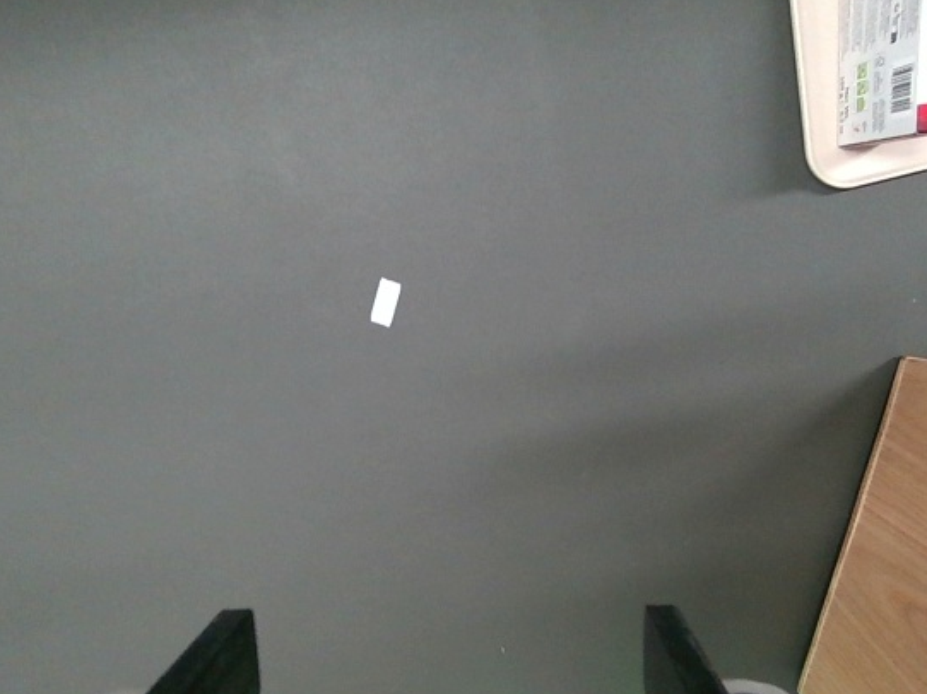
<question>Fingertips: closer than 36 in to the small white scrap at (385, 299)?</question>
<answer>yep</answer>
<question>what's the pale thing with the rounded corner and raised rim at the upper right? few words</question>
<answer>a tray</answer>
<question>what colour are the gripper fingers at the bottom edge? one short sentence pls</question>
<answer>The gripper fingers are black.</answer>
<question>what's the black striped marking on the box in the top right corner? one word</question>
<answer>Barcode</answer>
